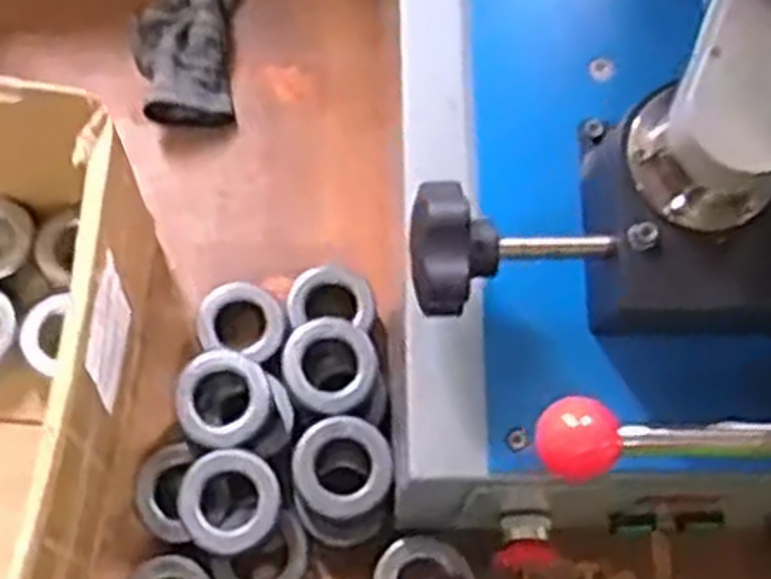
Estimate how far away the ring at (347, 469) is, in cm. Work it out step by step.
Opposite edges: (342, 416), (342, 523)
Real span ≈ 6.5 cm
Apparent span = 523 − 416 = 107 px
Focal length ≈ 1020 px
Distance from the camera = focal length × real span ÷ apparent span = 1020 × 6.5 ÷ 107 = 62.0 cm
